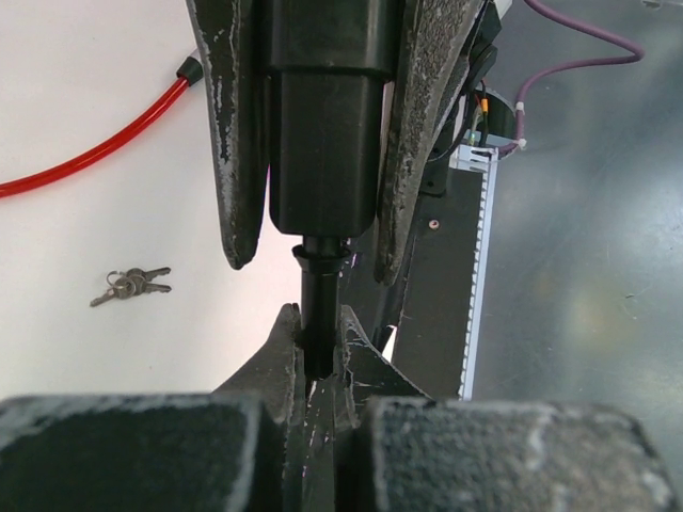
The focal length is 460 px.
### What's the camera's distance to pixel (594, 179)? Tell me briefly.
46.9 centimetres.

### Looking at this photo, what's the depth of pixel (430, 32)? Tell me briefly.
Close to 8.5 centimetres.

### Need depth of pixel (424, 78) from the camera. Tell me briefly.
Roughly 8.8 centimetres.

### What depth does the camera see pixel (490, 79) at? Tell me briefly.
Somewhere near 51.1 centimetres.

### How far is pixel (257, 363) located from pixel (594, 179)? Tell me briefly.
They're about 47.5 centimetres apart.

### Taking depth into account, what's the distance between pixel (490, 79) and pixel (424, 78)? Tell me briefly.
Approximately 47.7 centimetres.

